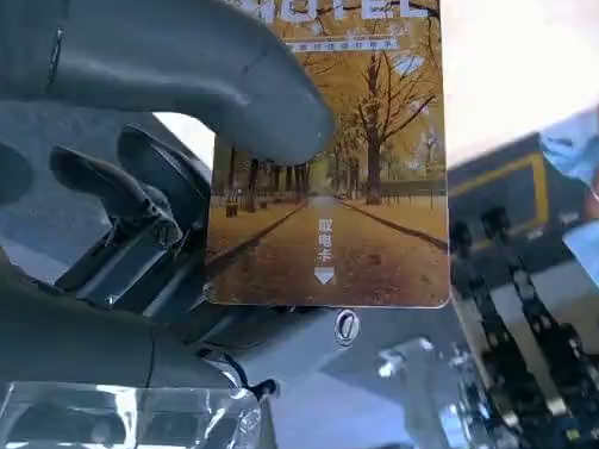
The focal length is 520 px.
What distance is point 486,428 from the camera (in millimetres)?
1940

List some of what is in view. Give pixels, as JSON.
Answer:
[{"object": "card", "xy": [369, 161]}]

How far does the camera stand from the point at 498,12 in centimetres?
37.4

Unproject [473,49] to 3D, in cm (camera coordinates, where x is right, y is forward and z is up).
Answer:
(13.7, 39.8, 13.8)

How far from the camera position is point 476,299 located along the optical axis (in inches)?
88.55

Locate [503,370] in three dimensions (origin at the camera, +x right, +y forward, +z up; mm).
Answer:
(799, 1999, -574)

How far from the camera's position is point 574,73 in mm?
441

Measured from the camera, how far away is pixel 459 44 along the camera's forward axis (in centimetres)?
39.2

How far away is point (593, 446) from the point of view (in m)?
1.77

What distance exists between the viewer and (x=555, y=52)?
16.43 inches

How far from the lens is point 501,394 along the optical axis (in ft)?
6.48
